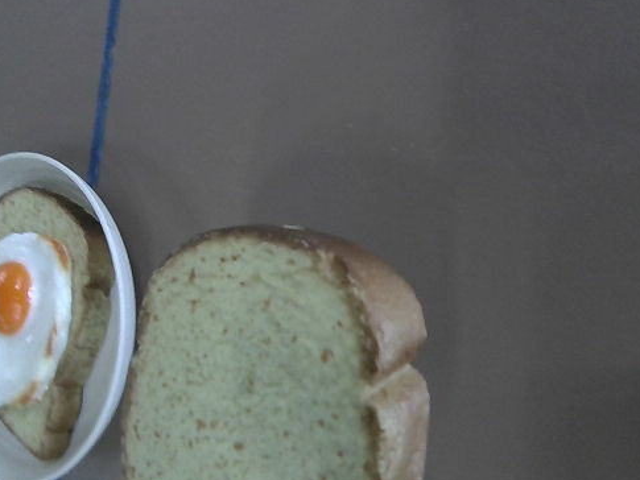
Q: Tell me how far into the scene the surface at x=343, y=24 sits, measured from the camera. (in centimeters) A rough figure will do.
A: 30 cm
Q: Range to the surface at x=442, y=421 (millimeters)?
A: 274 mm
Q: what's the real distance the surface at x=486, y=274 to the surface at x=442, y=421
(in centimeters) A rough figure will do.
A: 7 cm
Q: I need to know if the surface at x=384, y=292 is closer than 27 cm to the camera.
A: yes
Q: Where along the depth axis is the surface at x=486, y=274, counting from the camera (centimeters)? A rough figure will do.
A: 27 cm
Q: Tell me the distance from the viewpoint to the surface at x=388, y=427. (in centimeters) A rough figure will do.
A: 14 cm
